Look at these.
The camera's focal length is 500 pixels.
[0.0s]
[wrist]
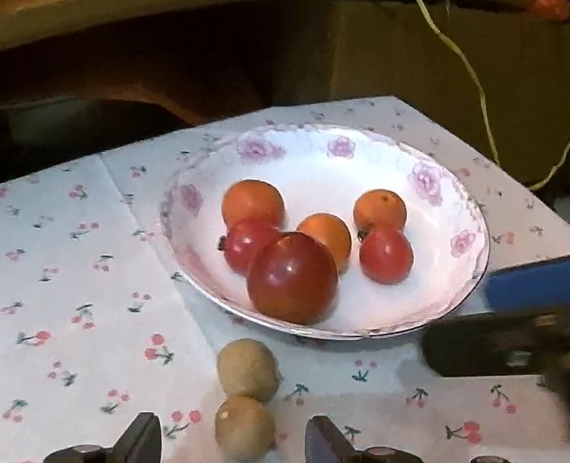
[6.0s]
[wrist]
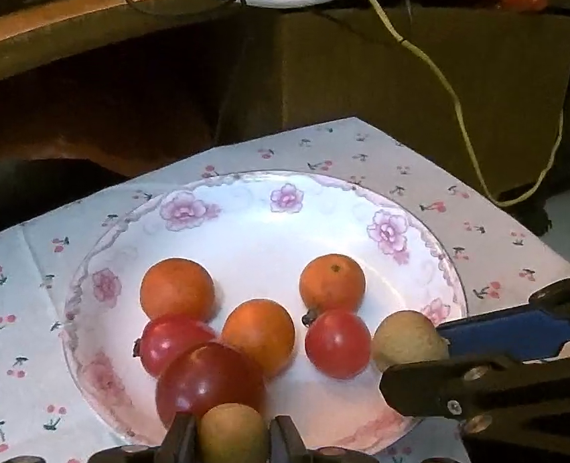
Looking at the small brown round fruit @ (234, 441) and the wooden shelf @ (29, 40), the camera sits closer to the small brown round fruit.
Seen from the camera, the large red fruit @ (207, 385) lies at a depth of 16.7 centimeters.
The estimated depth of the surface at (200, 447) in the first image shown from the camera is 19.6 centimeters.
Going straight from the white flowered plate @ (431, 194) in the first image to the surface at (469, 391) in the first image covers 13.3 centimeters.
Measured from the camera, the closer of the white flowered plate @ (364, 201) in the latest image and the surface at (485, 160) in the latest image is the white flowered plate @ (364, 201) in the latest image.
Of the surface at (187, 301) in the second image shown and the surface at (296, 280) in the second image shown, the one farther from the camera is the surface at (296, 280) in the second image shown.
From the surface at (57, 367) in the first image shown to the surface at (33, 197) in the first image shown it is 15.5 centimeters.
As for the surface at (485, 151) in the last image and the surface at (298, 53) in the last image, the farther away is the surface at (485, 151) in the last image.
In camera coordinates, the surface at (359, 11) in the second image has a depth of 37.5 centimeters.
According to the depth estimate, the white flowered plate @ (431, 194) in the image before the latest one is 31.2 centimeters from the camera.
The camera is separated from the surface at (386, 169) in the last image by 36.0 centimeters.
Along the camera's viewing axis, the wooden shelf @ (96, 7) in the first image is 29.5 centimeters out.
